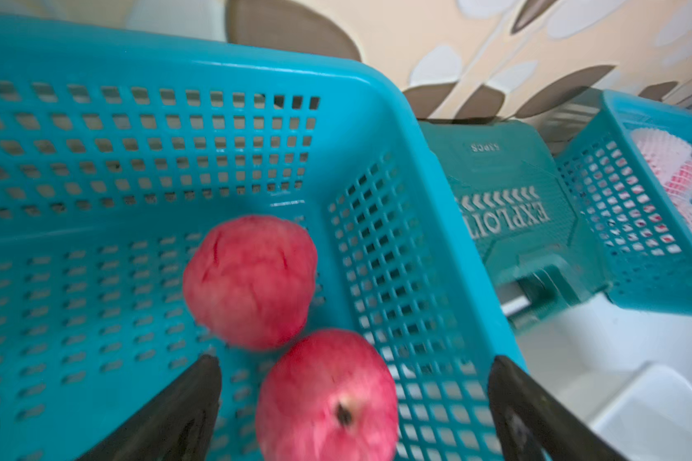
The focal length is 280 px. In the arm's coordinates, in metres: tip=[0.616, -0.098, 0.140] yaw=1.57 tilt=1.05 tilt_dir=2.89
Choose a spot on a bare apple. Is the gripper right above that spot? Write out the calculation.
Bare apple: at (327, 401)
Spot straight below the gripper: (323, 372)
Gap right in the image ≈ 0.002 m
Gap up in the image ≈ -0.011 m
Image right, in the arm's axes = (cos(yaw), sin(yaw)) = (cos(1.57), sin(1.57)) = (0.001, 1.000)
Image up, in the arm's axes = (-sin(yaw), cos(yaw)) = (-1.000, 0.001)
Move = gap right × image right + gap up × image up = 0.002 × (0.001, 1.000) + (-0.011) × (-1.000, 0.001) = (0.011, 0.002) m
New position = tip + move = (0.616, -0.098) + (0.011, 0.002) = (0.627, -0.096) m
Distance to move = √(0.011² + 0.002²) = 0.011 m
Lined up (within 0.02 m)? 0.011 < 0.02, so yes
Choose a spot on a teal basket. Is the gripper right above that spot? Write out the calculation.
Teal basket: at (676, 274)
Spot straight below the gripper: (323, 372)
Gap right in the image ≈ 0.359 m
Gap up in the image ≈ 0.082 m
Image right, in the arm's axes = (cos(yaw), sin(yaw)) = (cos(1.57), sin(1.57)) = (0.001, 1.000)
Image up, in the arm's axes = (-sin(yaw), cos(yaw)) = (-1.000, 0.001)
Move = gap right × image right + gap up × image up = 0.359 × (0.001, 1.000) + 0.082 × (-1.000, 0.001) = (-0.082, 0.359) m
New position = tip + move = (0.616, -0.098) + (-0.082, 0.359) = (0.534, 0.261) m
Distance to move = √((-0.082)² + 0.359²) = 0.368 m
Lined up (within 0.02 m)? 0.368 ≥ 0.02, so no
